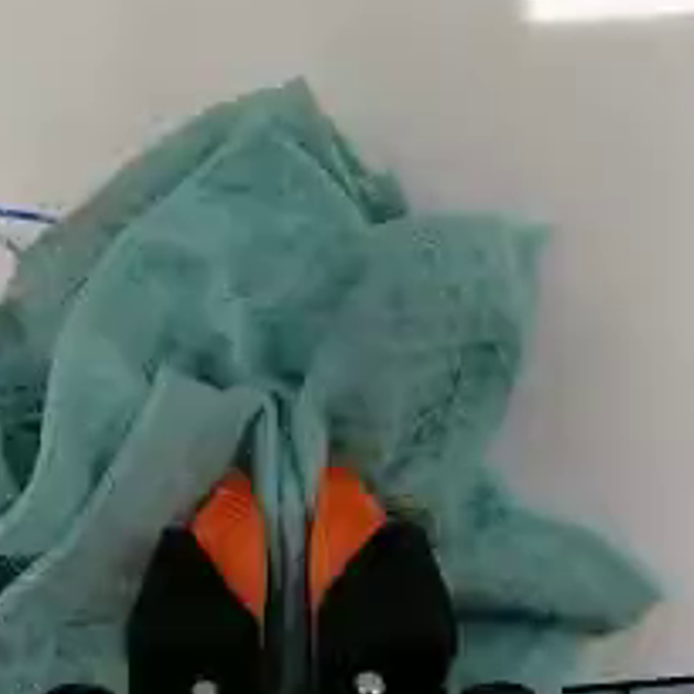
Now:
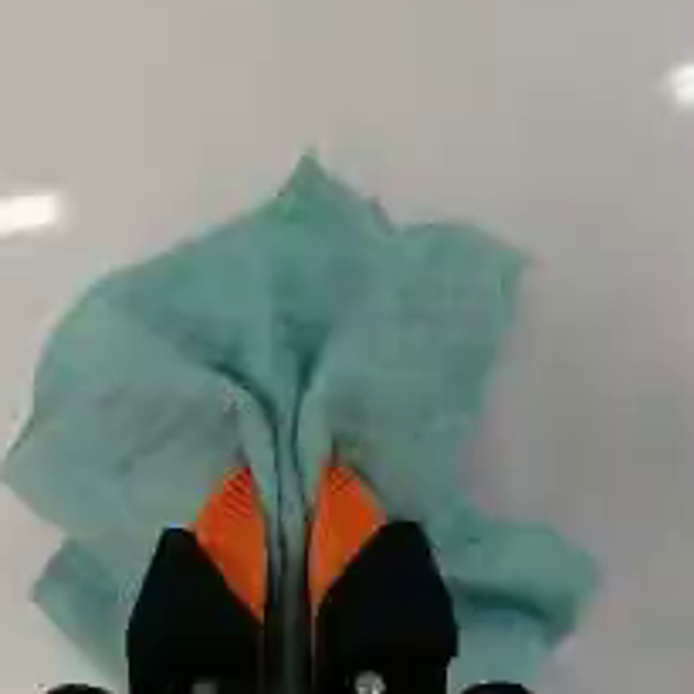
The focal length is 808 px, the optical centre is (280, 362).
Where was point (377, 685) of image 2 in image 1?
on the gripper
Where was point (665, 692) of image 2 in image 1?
hidden
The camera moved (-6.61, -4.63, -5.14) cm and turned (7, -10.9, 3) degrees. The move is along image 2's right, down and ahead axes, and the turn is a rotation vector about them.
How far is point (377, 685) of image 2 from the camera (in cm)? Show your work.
In image 1: it moves with the camera, so can't triangulate
Depth by eye ≈ 12.8 cm
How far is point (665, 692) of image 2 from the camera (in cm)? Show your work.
In image 1: hidden, so can't triangulate
Depth by eye ≈ 24.5 cm
